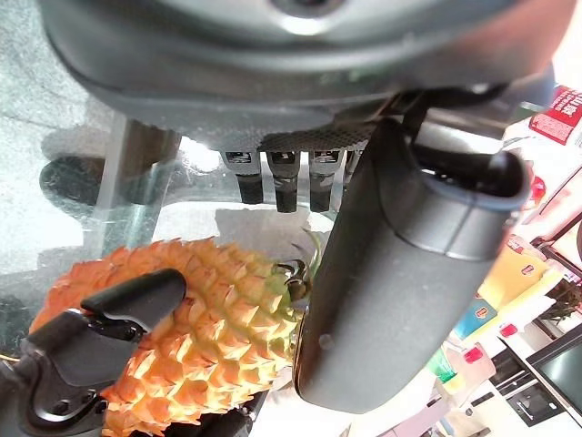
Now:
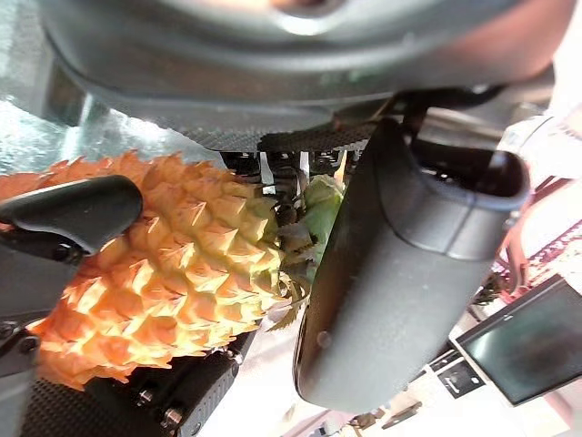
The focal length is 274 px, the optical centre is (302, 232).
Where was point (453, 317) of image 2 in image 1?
on the gripper
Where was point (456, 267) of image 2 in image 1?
on the gripper
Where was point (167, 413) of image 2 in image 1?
out of view
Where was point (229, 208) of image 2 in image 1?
moved
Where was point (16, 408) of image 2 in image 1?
out of view
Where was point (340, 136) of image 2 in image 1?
on the gripper
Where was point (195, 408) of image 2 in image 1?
out of view
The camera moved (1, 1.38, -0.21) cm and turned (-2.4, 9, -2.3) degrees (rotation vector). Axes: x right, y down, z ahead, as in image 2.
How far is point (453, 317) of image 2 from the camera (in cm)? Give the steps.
In image 1: it moves with the camera, so can't triangulate
Depth ~ 6.4 cm
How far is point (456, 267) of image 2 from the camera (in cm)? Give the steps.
In image 1: it moves with the camera, so can't triangulate
Depth ~ 5.5 cm
